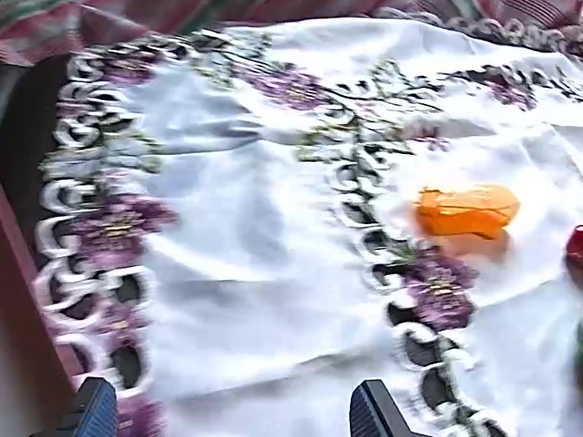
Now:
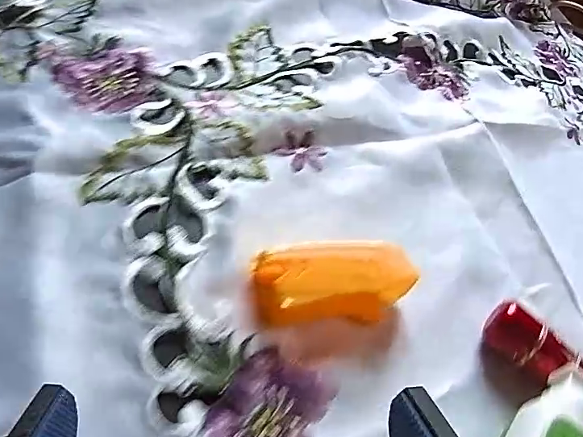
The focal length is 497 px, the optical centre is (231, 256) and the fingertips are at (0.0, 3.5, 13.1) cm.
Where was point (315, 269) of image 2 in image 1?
[458, 195]
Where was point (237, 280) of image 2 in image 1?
[407, 209]
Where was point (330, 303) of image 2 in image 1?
[468, 218]
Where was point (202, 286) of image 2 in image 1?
[386, 211]
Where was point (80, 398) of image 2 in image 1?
[322, 268]
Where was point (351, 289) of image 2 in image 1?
[481, 207]
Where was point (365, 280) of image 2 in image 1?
[489, 203]
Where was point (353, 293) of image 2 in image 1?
[483, 210]
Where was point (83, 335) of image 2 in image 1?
[316, 233]
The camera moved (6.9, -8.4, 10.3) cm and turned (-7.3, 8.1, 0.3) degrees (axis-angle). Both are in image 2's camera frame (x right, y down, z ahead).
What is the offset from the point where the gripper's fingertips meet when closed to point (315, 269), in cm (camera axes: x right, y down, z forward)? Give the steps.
In image 1: (458, 195)
Lens distortion: noticeable, but triangulation still works here
Corrected for the turn = (458, 195) rotated by (7.3, -8.1, -0.3) degrees = (381, 133)
Parallax in y = 133 − 269 = -136 px
Pixels from centre = 133 − 256 = -123 px
Depth = (focal length × move down − pixels from centre × move ahead) / parallax = (497 × (-8.4) − (-123) × 10.3) / (-136) = (-4174.8 − (-1266.9)) / (-136) = -2907.9 / (-136) = 21.4 cm
Right of the camera = (x − centre x) × depth / focal length = (315 − 231) × 21.4 / 497 = 3.6 cm
Down from the camera = (y − centre y) × depth / focal length = (269 − 256) × 21.4 / 497 = 0.6 cm
From the fingertips = (right, down, depth) − fingertips = (3.6, 0.6, 21.4) − (0.0, 3.5, 13.1) = (3.6, -2.9, 8.3) cm
Between the fingers? no
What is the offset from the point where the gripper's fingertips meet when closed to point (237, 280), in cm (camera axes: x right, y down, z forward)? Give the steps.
In image 1: (407, 209)
Lens distortion: small
Corrected for the turn = (407, 209) rotated by (7.3, -8.1, -0.3) degrees = (333, 146)
Parallax in y = 146 − 280 = -134 px
Pixels from centre = 146 − 256 = -110 px
Depth = (focal length × move down − pixels from centre × move ahead) / parallax = (497 × (-8.4) − (-110) × 10.3) / (-134) = (-4174.8 − (-1133)) / (-134) = -3041.8 / (-134) = 22.7 cm
Right of the camera = (x − centre x) × depth / focal length = (237 − 231) × 22.7 / 497 = 0.3 cm
Down from the camera = (y − centre y) × depth / focal length = (280 − 256) × 22.7 / 497 = 1.1 cm
From the fingertips = (right, down, depth) − fingertips = (0.3, 1.1, 22.7) − (0.0, 3.5, 13.1) = (0.3, -2.4, 9.6) cm
Between the fingers? no
